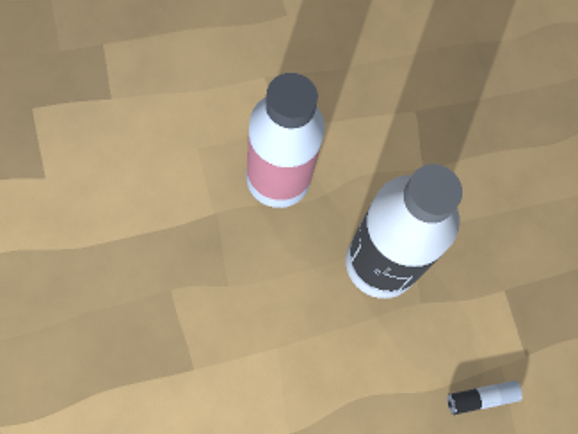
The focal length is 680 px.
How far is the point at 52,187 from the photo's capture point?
490mm

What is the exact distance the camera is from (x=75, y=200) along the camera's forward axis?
0.488 metres

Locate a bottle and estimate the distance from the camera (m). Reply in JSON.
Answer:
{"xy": [404, 232], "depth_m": 0.380}

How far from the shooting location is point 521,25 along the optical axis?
1.891ft

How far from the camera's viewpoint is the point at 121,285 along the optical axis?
0.470 metres

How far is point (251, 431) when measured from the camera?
0.442 meters

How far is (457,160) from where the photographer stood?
1.722ft

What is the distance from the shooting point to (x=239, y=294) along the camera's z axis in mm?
474

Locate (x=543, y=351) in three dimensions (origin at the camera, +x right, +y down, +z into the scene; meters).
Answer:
(0.185, 0.098, 0.476)

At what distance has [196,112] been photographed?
52.0 cm

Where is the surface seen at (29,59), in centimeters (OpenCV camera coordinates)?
(-19.2, -11.7, 52.4)

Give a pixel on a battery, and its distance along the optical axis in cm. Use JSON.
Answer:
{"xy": [484, 397], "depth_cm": 44.7}
